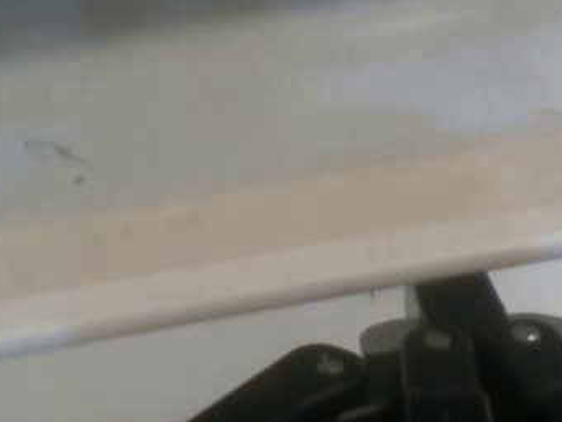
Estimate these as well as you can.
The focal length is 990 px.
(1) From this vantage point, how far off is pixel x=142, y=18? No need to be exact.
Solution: 39 cm
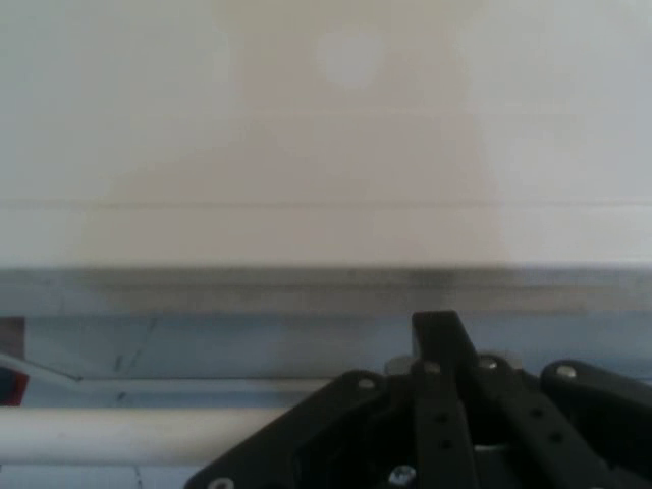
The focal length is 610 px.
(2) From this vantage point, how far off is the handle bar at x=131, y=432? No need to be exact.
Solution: 19 cm
